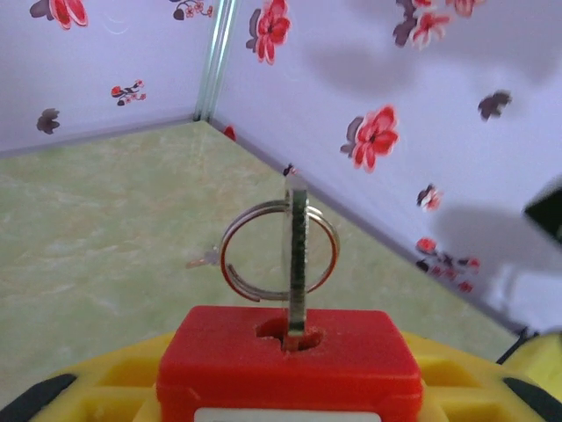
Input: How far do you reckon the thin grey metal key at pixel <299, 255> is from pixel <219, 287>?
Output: 36.9 centimetres.
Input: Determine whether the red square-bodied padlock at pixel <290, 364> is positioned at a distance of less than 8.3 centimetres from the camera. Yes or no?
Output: Yes.
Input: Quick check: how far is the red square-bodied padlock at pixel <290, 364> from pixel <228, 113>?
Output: 74.8 centimetres.
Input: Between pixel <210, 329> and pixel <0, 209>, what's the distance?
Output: 46.1 centimetres.
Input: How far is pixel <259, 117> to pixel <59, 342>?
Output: 53.2 centimetres.
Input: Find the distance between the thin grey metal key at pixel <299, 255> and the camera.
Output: 6.1 centimetres.
